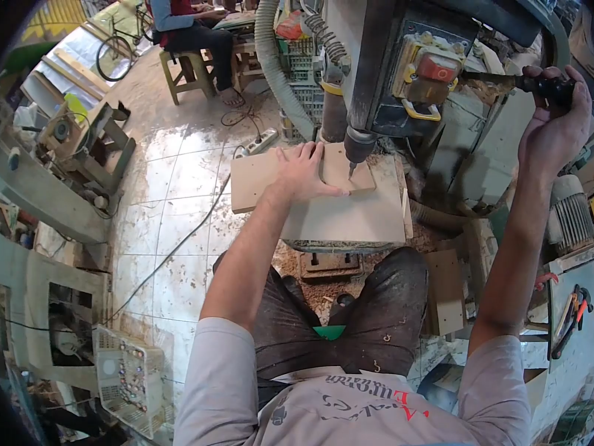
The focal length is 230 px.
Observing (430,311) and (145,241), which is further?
(145,241)

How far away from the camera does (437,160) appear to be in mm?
886

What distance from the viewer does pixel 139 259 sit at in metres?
0.943

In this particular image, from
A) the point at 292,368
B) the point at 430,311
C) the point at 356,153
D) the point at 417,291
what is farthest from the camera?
the point at 430,311

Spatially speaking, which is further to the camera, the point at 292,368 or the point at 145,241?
the point at 145,241

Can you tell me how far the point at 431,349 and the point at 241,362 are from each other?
35.93 inches

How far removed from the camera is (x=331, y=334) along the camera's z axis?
52.2 cm

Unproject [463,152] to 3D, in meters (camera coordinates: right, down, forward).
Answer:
(0.765, -0.337, 0.817)

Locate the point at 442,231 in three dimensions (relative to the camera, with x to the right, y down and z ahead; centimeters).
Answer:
(63.3, 3.3, 85.5)

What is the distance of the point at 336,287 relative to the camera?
0.868 metres

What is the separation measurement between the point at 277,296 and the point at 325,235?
188 millimetres

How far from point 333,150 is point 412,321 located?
1.405 feet

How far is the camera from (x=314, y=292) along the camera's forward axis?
0.866 m

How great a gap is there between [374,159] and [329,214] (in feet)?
0.566

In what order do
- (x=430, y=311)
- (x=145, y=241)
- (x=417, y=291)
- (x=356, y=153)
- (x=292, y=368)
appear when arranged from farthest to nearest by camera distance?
1. (x=145, y=241)
2. (x=430, y=311)
3. (x=417, y=291)
4. (x=292, y=368)
5. (x=356, y=153)

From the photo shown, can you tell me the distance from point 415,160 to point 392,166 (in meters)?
0.633

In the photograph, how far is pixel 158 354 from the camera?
27.99 inches

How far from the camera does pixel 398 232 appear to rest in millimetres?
425

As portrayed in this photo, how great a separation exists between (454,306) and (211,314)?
0.750m

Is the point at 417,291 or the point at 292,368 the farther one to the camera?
the point at 417,291

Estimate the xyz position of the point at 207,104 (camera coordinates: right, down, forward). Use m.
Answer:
(-0.616, -0.799, 1.318)

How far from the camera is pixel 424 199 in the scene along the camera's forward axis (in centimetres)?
100.7

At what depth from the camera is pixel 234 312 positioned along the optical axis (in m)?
0.277
